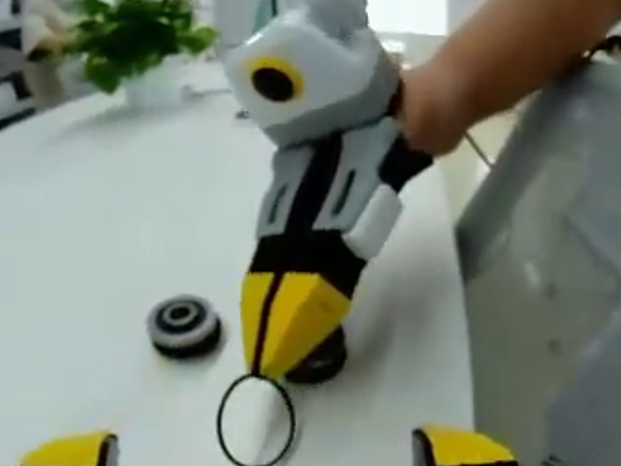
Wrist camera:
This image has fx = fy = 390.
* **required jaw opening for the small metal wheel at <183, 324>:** 43 mm.
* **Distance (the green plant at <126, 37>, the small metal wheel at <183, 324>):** 751 mm.
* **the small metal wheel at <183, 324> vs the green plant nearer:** The small metal wheel.
